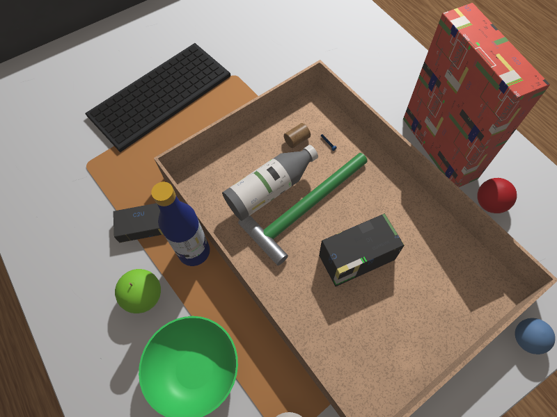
Tell me the distance from the viewpoint to the ball seen at (496, 195). Measure in centimeters. Just the number.
79.7
Is the bottle seen at (180, 226) nearer to the camera than pixel (43, 413), or the other way round?
bottle seen at (180, 226)
Depth of pixel (118, 174) from the viewer (centimeters)? Just the number.
89.9
